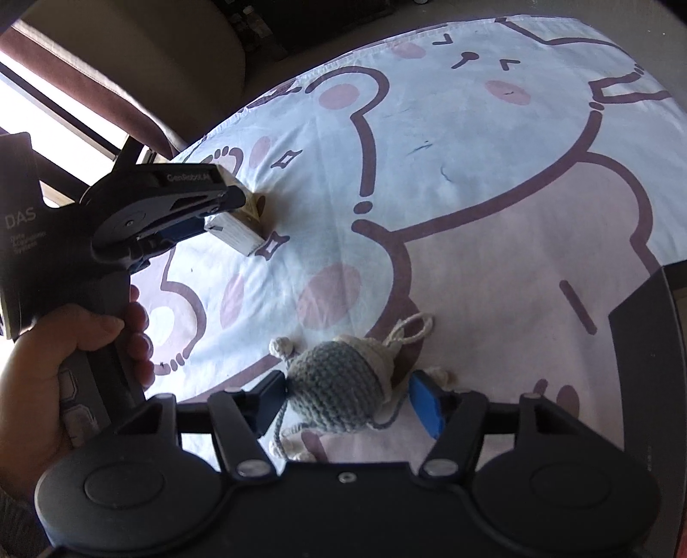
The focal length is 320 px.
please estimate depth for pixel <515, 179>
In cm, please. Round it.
Approximately 19 centimetres.
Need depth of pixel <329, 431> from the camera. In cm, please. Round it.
Looks like 13 centimetres.
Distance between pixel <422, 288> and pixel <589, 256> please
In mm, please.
roughly 108 millimetres
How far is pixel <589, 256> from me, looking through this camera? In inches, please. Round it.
It's about 6 inches away.
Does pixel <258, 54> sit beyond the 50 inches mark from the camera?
No.
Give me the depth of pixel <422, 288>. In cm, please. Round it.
Looks like 19 centimetres.
